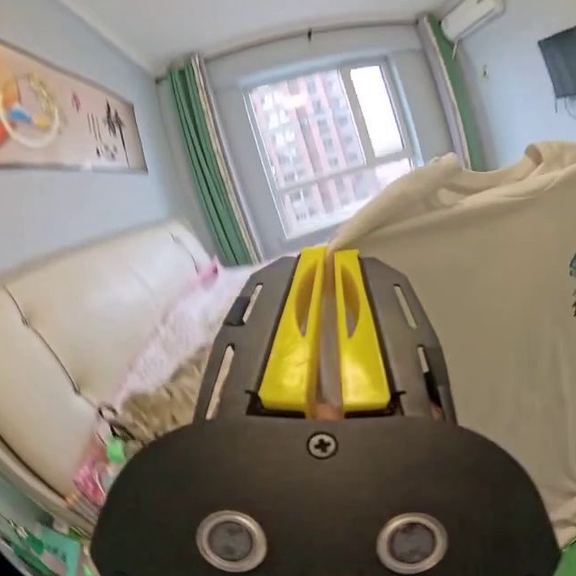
Tell me the distance from the camera to the surface at (224, 184).
(A) 1.07 m (B) 2.41 m (C) 1.60 m (D) 3.62 m
Answer: (B)
From the camera, how far is the surface at (374, 146)?
(A) 6.01 m (B) 3.82 m (C) 2.42 m
Answer: (C)
Please report the distance between the lens and the surface at (408, 81).
(A) 14.78 m (B) 7.59 m (C) 3.90 m (D) 2.00 m
Answer: (D)
Is the surface at (324, 101) at less than 1.6 m from the camera?
(A) No (B) Yes
Answer: (A)
camera to the surface at (274, 51) distance pls
(A) 3.55 m (B) 2.00 m (C) 1.13 m (D) 6.31 m
Answer: (B)
